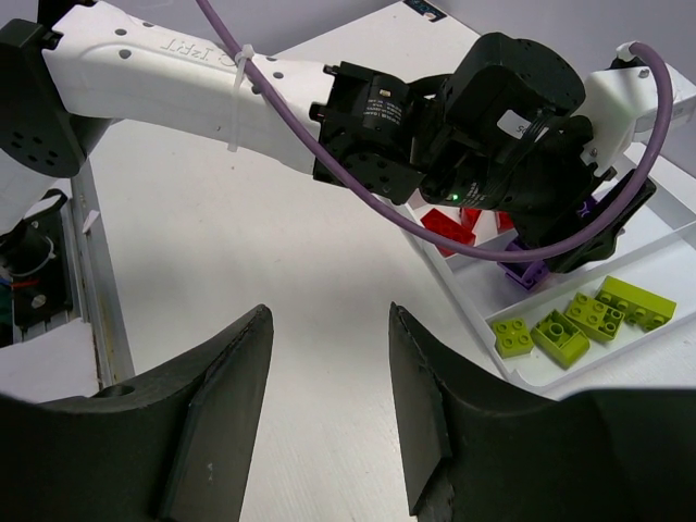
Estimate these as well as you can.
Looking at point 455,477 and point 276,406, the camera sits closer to point 455,477.
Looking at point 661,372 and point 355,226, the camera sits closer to point 661,372.
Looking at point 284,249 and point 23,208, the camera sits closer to point 23,208.
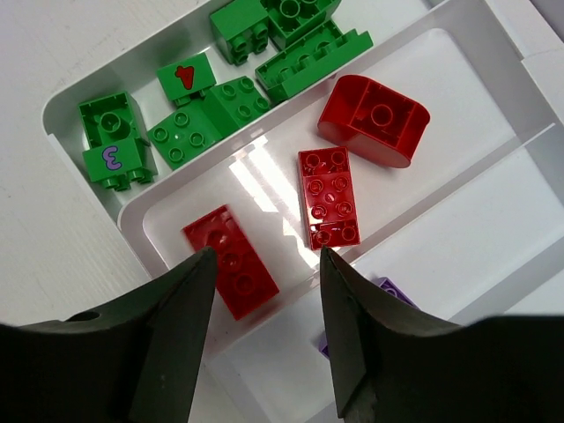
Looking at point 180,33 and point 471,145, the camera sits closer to point 180,33.
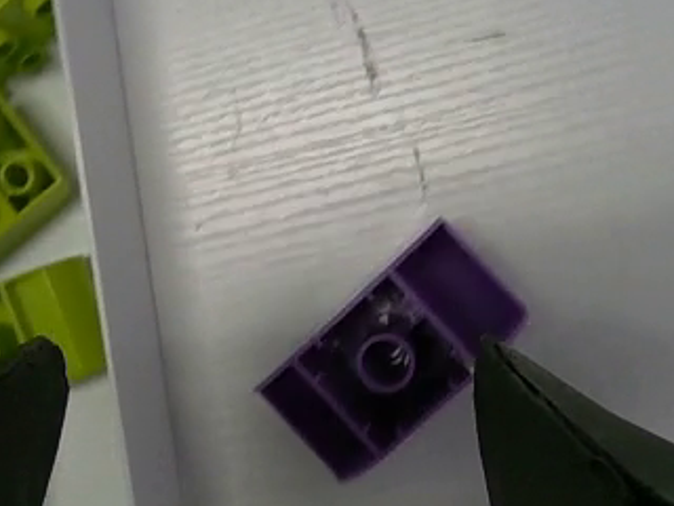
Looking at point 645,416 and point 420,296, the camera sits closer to point 420,296.
